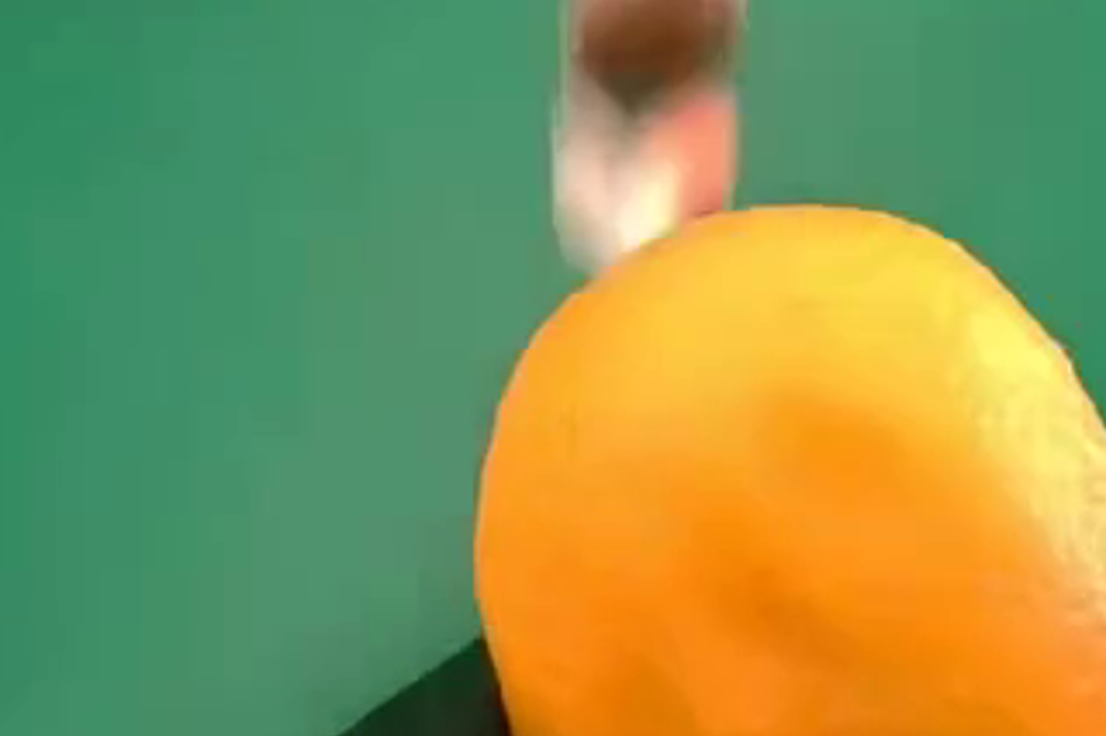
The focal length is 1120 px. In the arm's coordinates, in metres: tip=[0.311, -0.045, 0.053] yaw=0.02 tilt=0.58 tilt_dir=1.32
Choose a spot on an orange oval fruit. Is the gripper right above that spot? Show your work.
Orange oval fruit: pixel (834, 647)
Going straight down, the gripper lands at: (808, 679)
Offset right in the image ≈ -0.007 m (measured in the arm's xy plane; from this camera angle, the point appears right of the landing spot)
Offset up in the image ≈ 0.001 m
Image right, in the arm's axes = (cos(yaw), sin(yaw)) = (cos(0.02), sin(0.02)) = (1.000, 0.020)
Image up, in the arm's axes = (-sin(yaw), cos(yaw)) = (-0.020, 1.000)
Move = offset right × image right + offset up × image up = -0.007 × (1.000, 0.020) + 0.001 × (-0.020, 1.000) = (-0.007, 0.001) m
Goal = tip + move = (0.311, -0.045) + (-0.007, 0.001) = (0.304, -0.044) m
Distance to move = √((-0.007)² + 0.001²) = 0.007 m
Lined up (within 0.02 m)? 0.007 < 0.02, so yes
